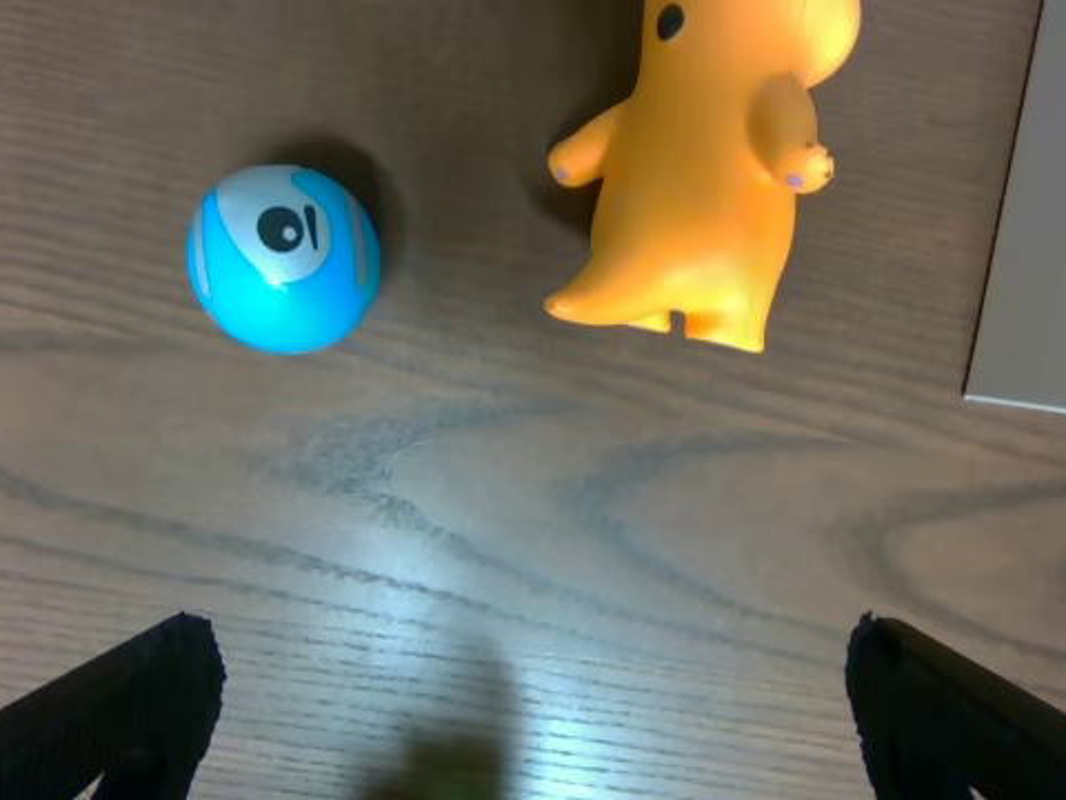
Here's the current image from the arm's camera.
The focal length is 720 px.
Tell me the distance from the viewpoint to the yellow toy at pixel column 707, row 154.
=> Its depth is about 205 millimetres.
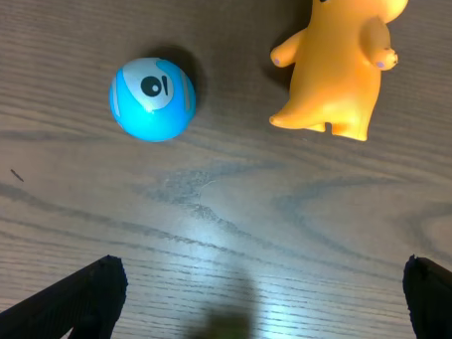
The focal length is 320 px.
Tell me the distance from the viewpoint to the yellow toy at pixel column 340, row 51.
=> Its depth is about 206 millimetres.
